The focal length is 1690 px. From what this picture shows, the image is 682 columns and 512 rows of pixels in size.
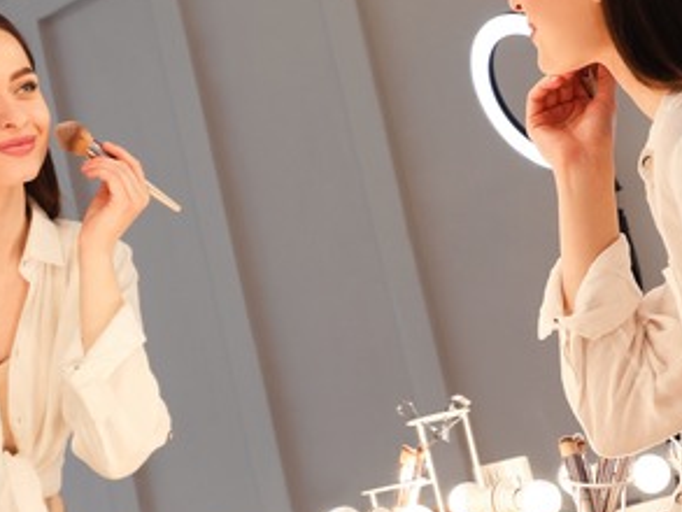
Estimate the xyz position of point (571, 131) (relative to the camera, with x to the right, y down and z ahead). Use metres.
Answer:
(0.23, -0.12, 1.66)

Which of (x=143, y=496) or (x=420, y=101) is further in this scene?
(x=420, y=101)

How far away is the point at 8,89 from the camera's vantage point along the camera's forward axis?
1633 millimetres

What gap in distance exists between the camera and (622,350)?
1.57 meters

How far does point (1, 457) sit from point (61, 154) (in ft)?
1.01

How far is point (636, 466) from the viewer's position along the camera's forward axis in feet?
7.35

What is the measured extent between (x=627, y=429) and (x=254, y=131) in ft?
1.84

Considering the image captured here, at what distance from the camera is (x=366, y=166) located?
200 cm

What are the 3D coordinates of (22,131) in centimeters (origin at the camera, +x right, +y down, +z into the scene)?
(-31, -12, 164)

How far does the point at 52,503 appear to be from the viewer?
1633mm

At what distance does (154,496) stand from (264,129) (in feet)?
1.43

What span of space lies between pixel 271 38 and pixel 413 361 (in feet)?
1.37

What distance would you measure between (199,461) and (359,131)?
0.46m

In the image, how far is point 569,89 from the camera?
1.66m

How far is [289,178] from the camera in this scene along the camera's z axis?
191 cm

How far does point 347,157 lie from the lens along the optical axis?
1.98 m

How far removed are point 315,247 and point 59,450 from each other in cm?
42

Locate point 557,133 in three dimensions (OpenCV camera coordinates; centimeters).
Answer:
(21, -12, 166)

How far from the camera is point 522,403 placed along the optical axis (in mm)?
2125

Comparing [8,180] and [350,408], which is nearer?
[8,180]
